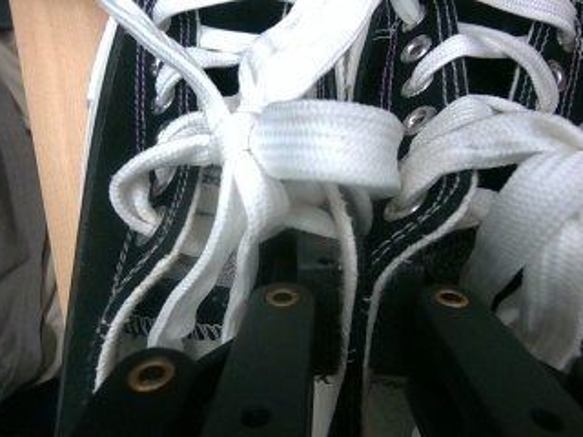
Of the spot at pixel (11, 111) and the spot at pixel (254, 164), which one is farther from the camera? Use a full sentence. Comparing how far the spot at pixel (254, 164) and the spot at pixel (11, 111) are from the camera, the farther is the spot at pixel (11, 111).
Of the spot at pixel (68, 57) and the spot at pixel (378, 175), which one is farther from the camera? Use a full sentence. Comparing how far the spot at pixel (378, 175) and the spot at pixel (68, 57) are from the camera, the farther is the spot at pixel (68, 57).
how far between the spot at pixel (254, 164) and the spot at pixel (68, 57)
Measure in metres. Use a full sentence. A straight line from the spot at pixel (254, 164) to the spot at pixel (68, 57) would be 0.302 m long.
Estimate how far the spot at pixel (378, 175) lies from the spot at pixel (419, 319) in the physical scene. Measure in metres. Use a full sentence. As the crow flies, the spot at pixel (419, 319) to the spot at pixel (378, 175) is 0.027 m.
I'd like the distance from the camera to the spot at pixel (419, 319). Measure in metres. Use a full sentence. By my estimate, the spot at pixel (419, 319) is 0.069 m from the camera.
